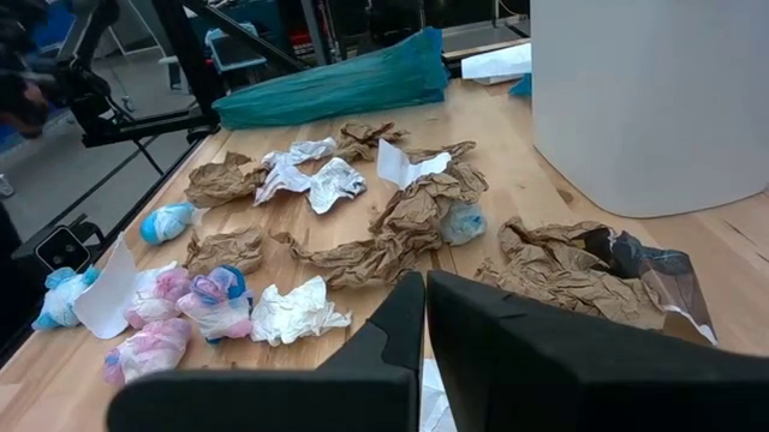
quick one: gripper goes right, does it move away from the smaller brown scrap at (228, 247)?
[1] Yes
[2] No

1

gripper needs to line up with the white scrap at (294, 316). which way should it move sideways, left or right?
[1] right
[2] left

2

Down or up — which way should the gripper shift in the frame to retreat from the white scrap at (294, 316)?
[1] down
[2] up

2

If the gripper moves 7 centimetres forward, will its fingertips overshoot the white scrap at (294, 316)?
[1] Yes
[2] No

2

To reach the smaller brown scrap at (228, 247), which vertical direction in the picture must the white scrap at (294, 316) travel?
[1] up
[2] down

1

